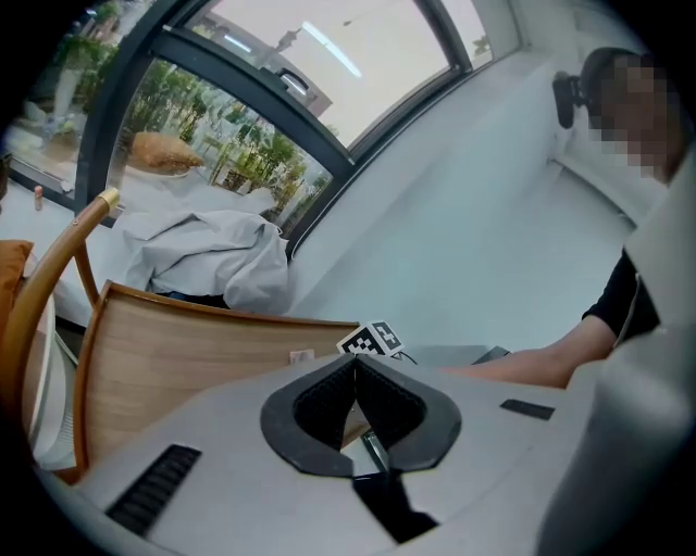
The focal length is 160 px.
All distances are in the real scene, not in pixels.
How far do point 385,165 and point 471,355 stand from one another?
1303 mm

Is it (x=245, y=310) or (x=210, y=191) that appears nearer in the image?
(x=245, y=310)

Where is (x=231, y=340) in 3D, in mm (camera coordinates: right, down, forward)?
(-213, 115, 245)

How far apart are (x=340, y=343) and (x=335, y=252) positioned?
0.37 meters

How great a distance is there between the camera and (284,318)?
0.36 m

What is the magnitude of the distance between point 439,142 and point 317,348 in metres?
0.74

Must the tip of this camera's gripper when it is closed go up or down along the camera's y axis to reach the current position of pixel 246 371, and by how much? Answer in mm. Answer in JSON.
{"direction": "down", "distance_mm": 111}

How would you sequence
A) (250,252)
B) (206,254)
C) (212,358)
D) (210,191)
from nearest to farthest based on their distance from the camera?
(212,358) < (206,254) < (250,252) < (210,191)

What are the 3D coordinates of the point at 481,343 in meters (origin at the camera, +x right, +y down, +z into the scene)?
(0.910, 0.473, 0.919)

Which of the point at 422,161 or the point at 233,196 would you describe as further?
the point at 233,196

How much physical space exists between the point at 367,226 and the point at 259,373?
476 mm

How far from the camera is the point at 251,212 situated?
67.2 cm

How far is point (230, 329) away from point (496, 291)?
1390 mm

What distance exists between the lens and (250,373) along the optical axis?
9.21 inches

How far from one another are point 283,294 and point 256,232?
0.778 ft

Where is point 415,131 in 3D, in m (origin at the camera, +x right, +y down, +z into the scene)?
(0.250, -0.552, 0.483)

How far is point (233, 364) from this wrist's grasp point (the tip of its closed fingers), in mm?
251

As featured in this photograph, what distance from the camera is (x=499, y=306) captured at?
891 millimetres

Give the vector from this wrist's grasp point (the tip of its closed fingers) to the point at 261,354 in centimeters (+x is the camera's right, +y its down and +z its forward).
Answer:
(-17.7, 9.6, 16.3)

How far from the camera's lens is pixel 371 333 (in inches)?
9.34

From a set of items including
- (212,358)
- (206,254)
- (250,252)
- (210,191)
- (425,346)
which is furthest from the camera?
(425,346)

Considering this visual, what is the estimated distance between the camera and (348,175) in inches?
23.36

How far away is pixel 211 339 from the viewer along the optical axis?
0.22 meters

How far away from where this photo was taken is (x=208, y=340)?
21.3 cm

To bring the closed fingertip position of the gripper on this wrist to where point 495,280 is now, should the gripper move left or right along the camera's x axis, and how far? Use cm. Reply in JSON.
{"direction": "right", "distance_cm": 98.4}

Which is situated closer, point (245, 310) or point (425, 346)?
point (245, 310)

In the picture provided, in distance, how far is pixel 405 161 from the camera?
48.6 centimetres
